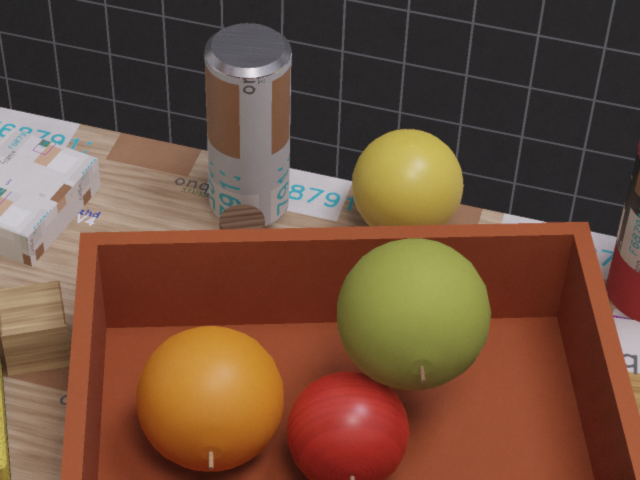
Between the spot at (458, 277) and the can located at (248, 119), the distance is 20 cm.
From where the picture was taken, the box located at (40, 193) is about 97 cm away.
In this image, the depth of the block located at (34, 328) is roughly 87 cm.
